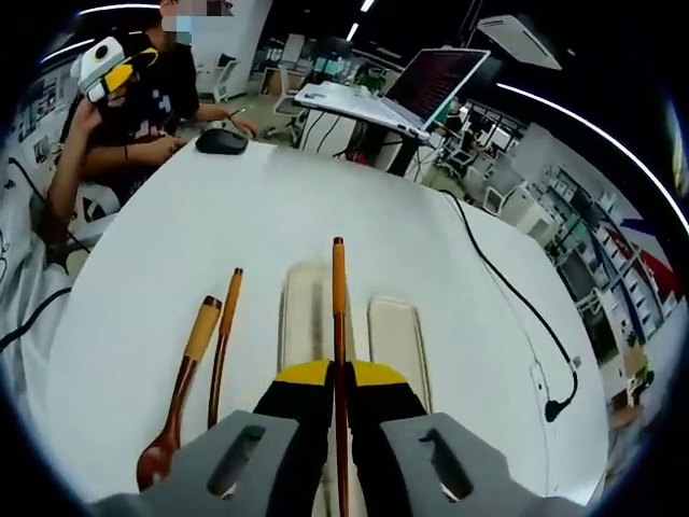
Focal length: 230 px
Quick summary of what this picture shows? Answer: A wrist-style fisheye view of a gripper over a white table in an office, with wooden utensils, a long shallow case and a person seated nearby.
How much larger is the depth of the point at [531, 247] than that of the single wooden chopstick at pixel [338, 312]? (Unit: cm) Use a full sentence. Answer: Relative to the single wooden chopstick at pixel [338, 312], the point at [531, 247] is further back by 43.3 cm.
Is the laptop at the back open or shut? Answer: Open
distance the single wooden chopstick at pixel [338, 312] and the wooden spoon at pixel [178, 399]
(Unit: cm) Use a full sentence. Answer: In the real scene, the single wooden chopstick at pixel [338, 312] and the wooden spoon at pixel [178, 399] are separated by 12.5 cm, point to point.
Depth order question: does the wooden spoon at pixel [178, 399] come after the point at [154, 279] going away from the camera? (Y/N) Answer: N
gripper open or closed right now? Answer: Closed on a thin stick
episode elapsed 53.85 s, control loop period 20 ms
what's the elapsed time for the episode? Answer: The episode elapsed time is 53.85 s.
